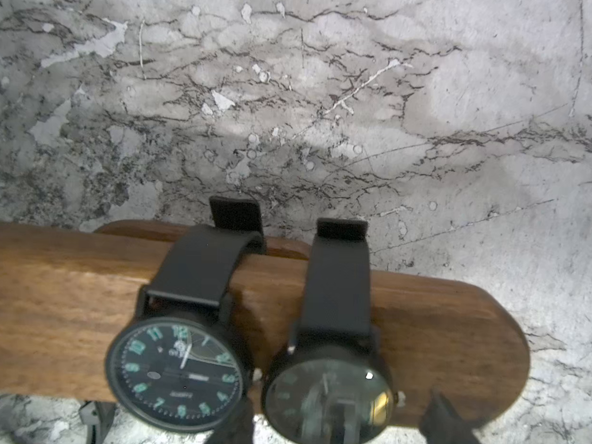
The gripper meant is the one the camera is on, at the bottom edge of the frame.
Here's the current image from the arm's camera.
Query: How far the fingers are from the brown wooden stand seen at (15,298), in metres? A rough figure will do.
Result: about 0.10 metres
